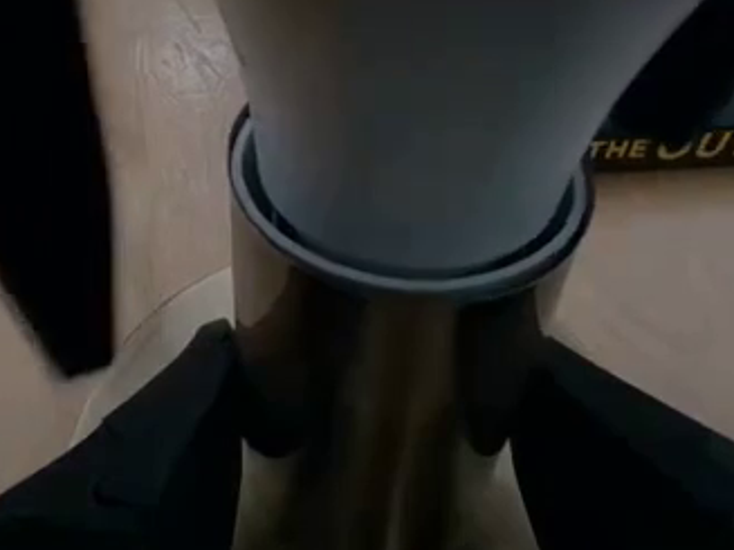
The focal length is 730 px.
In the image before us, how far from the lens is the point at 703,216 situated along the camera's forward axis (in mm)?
195

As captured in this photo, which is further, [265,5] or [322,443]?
[322,443]

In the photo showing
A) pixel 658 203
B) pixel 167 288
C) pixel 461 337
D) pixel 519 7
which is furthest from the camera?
pixel 658 203

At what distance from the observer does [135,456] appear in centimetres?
6.7

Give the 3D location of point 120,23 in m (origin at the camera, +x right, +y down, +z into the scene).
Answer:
(-0.085, -0.086, 0.239)

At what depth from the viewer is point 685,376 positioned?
0.159 meters

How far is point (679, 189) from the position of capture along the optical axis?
20.2 cm

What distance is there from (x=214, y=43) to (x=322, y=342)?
0.185 m

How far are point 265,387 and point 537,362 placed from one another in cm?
3.4

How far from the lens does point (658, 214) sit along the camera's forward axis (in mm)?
194

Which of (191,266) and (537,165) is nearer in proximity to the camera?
(537,165)

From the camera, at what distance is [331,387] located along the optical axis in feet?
0.267

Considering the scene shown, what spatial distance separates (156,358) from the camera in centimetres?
14.1

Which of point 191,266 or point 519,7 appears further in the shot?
point 191,266

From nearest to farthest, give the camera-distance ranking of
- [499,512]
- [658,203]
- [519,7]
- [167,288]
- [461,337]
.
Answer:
[519,7]
[461,337]
[499,512]
[167,288]
[658,203]

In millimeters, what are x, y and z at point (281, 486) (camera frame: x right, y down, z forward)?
(-12, 29, 100)

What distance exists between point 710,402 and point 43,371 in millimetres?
136

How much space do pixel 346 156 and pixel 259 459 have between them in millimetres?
54

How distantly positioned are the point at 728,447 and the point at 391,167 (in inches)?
1.72

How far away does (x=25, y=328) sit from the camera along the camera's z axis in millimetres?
150

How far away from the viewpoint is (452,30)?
0.050 meters

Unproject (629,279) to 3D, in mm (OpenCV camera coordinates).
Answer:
(62, 1, 177)
